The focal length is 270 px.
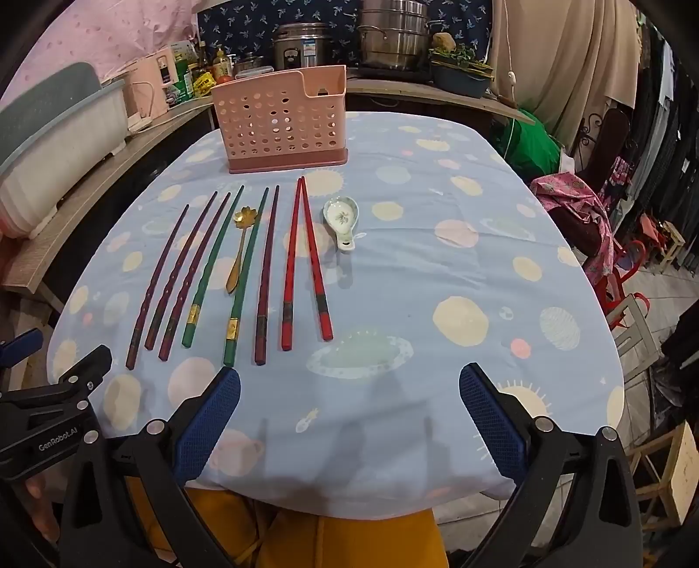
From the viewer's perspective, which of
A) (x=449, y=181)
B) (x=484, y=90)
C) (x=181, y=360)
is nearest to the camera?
(x=181, y=360)

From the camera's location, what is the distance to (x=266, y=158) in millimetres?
345

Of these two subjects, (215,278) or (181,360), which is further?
(215,278)

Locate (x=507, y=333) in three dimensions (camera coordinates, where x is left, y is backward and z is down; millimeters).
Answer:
(-130, -196, 33)

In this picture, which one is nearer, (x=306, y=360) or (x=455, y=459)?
(x=455, y=459)

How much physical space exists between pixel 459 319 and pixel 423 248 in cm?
8.1

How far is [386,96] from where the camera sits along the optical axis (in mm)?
700

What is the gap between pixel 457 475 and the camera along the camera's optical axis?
13.6 cm

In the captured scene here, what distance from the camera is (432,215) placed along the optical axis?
28.3cm

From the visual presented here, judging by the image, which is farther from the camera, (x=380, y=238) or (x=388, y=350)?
(x=380, y=238)

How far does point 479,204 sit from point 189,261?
0.35m

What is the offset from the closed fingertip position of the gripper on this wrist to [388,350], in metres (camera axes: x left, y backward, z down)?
(-0.026, -0.063, 0.004)

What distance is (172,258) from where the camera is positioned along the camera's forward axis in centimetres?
25.5

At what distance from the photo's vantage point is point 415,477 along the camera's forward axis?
13.8cm

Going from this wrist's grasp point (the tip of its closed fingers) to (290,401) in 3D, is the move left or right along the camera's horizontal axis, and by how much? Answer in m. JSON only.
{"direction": "left", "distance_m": 0.042}

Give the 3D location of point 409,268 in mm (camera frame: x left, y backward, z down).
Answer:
(-52, -238, -22)

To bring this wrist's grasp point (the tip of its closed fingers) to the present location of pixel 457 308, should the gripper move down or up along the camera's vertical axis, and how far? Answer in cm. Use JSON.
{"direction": "up", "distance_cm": 2.4}

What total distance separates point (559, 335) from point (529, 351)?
0.147 ft

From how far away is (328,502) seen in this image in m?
0.13

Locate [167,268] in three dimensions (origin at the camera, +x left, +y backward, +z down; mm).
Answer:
(201, -246, -28)

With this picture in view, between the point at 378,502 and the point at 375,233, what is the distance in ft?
0.76

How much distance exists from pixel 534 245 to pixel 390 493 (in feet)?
0.95

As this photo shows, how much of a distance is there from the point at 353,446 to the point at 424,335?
97 millimetres

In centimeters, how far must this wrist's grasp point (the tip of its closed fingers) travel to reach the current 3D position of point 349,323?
7.8

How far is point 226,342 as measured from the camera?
0.19 meters

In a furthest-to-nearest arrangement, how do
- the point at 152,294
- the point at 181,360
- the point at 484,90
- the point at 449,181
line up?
the point at 484,90, the point at 449,181, the point at 152,294, the point at 181,360

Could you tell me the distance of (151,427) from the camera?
0.196ft
